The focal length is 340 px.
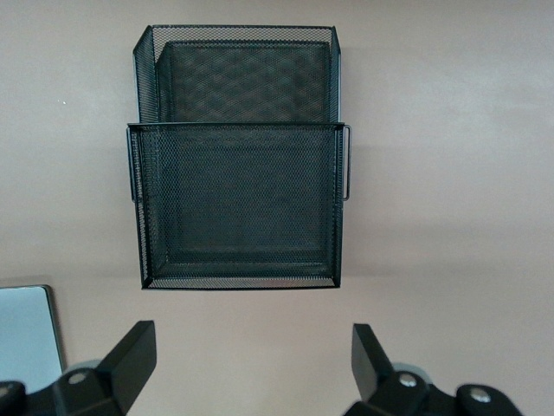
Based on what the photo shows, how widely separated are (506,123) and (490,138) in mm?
34

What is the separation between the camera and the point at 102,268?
563 mm

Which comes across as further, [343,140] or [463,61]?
[463,61]

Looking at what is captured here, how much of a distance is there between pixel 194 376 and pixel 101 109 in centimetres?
48.0

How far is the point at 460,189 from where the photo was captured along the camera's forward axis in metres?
0.550

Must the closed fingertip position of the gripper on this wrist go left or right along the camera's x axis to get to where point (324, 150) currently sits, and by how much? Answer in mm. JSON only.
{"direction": "right", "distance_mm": 82}

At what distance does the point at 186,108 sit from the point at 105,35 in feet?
0.523

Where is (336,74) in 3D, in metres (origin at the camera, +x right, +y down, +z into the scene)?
(0.072, -0.171, 0.421)

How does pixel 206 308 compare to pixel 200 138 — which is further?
pixel 206 308

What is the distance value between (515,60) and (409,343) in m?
0.498

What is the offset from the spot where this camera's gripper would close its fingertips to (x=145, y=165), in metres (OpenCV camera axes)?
(-0.154, -0.114, 0.250)

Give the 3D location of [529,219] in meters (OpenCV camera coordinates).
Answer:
(0.423, 0.018, 0.560)

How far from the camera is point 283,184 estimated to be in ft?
1.772

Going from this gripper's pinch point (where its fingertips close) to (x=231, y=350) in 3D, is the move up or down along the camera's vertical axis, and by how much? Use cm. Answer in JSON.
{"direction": "down", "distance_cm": 19.1}

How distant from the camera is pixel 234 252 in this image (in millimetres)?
554

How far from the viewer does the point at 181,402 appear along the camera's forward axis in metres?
0.609

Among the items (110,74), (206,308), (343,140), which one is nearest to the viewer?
(343,140)

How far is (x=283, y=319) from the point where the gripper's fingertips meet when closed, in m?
0.440

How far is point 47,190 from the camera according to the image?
539 mm

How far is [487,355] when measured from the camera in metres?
0.602

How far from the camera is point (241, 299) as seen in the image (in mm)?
576

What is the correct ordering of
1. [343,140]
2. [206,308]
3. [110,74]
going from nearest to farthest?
[343,140], [110,74], [206,308]

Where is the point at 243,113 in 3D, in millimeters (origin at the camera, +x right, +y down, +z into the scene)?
(-56, -149, 525)

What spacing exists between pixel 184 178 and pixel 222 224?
0.094 metres

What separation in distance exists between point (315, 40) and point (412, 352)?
0.553 metres

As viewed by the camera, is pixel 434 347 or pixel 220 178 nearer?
pixel 220 178

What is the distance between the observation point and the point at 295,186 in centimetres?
54.1
